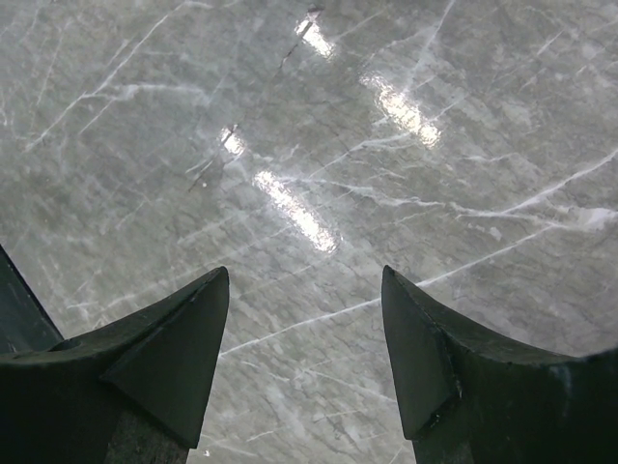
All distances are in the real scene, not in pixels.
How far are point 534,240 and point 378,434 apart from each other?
17.9 cm

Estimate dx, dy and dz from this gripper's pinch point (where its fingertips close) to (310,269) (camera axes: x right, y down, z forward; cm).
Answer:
(0.1, 1.2, 14.5)

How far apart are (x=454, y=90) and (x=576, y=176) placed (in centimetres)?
9.1

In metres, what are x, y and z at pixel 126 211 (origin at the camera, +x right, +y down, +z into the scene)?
(-0.182, -0.018, 0.364)

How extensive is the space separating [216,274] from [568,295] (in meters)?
0.213

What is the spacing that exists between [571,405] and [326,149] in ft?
0.834

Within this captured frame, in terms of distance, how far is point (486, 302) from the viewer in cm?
24.8

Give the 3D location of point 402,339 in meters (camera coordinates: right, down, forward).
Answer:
(0.025, 0.032, 0.112)

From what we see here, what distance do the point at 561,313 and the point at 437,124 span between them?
0.142m

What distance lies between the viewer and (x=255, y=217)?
0.310 meters

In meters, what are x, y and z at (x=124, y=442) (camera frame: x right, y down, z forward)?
(-0.037, 0.041, 0.073)

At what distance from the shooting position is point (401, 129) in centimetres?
26.1

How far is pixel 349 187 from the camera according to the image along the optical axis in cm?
27.8

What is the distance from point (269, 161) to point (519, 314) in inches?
8.16

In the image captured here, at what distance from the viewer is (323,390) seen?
297 millimetres

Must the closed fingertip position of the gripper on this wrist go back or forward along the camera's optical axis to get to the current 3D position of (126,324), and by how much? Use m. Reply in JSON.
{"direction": "back", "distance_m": 0.058}

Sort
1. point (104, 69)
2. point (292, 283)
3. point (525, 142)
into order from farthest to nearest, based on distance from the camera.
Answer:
point (104, 69) > point (292, 283) > point (525, 142)

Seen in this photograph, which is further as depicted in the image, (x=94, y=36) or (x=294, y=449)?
(x=94, y=36)

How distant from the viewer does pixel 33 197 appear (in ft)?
1.367

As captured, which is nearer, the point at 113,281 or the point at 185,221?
the point at 185,221

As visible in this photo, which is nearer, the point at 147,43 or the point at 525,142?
the point at 525,142

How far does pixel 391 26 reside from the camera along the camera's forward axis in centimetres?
25.9

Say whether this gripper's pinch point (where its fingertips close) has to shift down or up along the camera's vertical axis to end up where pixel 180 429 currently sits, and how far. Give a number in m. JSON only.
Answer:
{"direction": "down", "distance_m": 0.033}

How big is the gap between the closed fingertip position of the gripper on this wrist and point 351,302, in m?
0.143

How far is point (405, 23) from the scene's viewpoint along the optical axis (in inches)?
10.05

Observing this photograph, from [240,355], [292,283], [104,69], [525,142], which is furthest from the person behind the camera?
[104,69]

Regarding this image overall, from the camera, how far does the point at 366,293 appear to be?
0.915ft
